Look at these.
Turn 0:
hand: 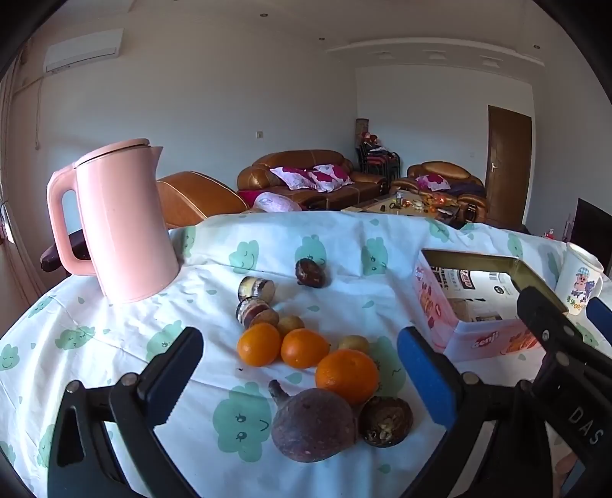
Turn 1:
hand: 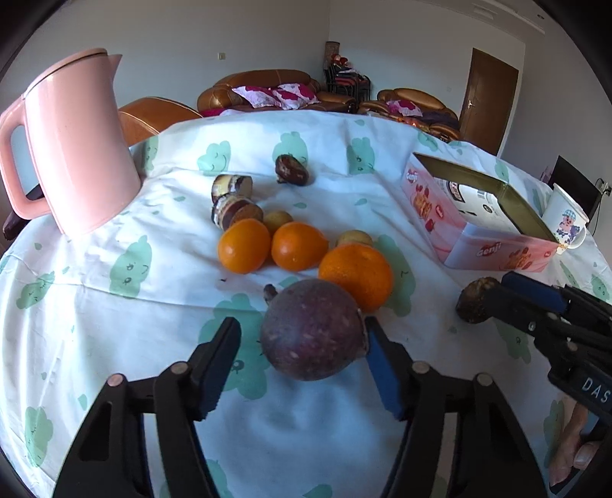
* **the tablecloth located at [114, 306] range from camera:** 13cm
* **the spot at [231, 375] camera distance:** 12cm
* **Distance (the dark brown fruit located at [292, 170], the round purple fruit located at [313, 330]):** 19cm
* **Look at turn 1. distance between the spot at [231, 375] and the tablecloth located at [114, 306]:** 11cm
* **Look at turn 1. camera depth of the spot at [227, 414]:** 10cm
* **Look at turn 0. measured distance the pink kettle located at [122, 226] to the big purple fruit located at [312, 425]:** 30cm
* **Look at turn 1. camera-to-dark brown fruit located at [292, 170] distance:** 24cm
